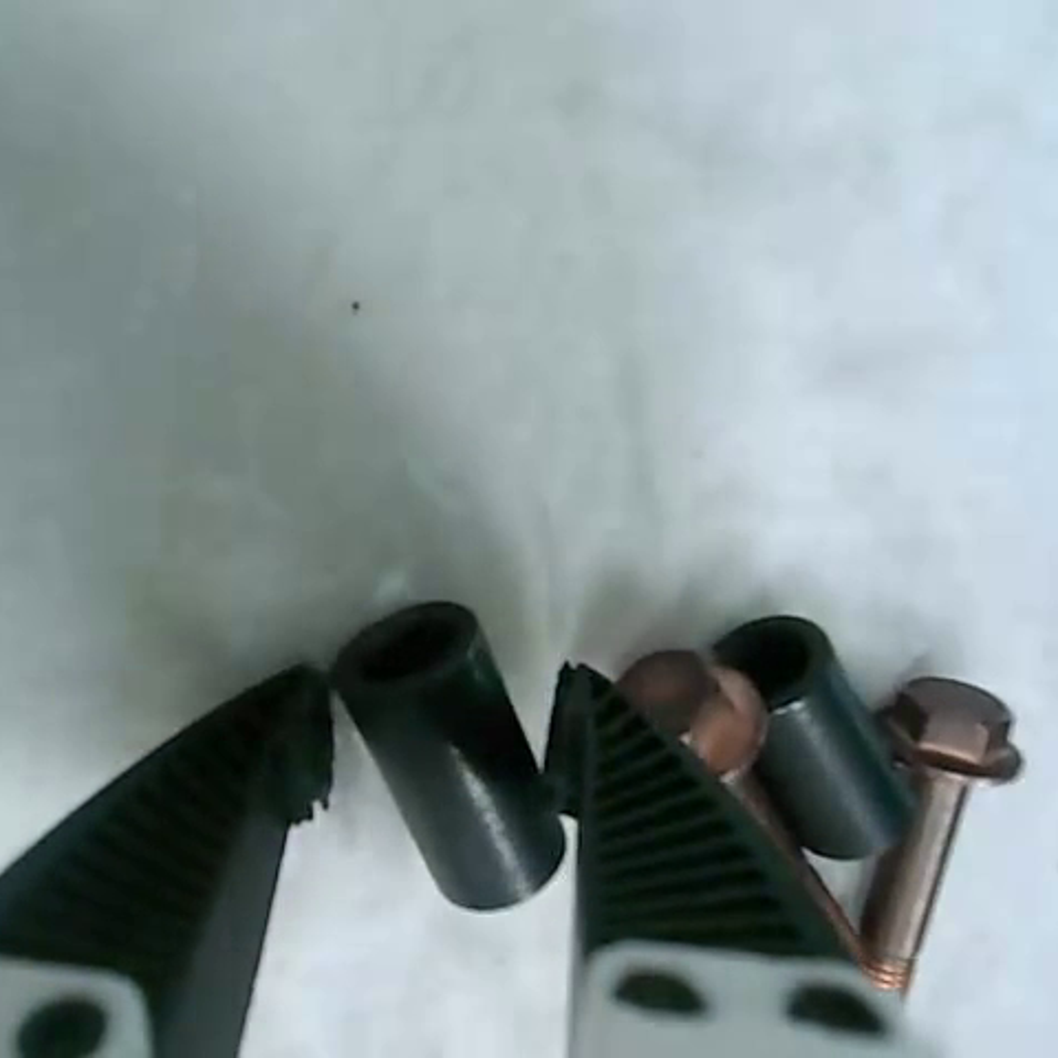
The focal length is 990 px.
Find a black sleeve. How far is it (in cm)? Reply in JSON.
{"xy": [450, 748], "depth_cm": 12.2}
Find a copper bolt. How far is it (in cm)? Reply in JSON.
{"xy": [693, 713], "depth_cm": 14.0}
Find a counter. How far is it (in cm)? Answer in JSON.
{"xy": [111, 331], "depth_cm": 10.6}
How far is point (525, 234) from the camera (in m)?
0.120
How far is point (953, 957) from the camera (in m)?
0.204
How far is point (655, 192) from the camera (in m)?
0.125
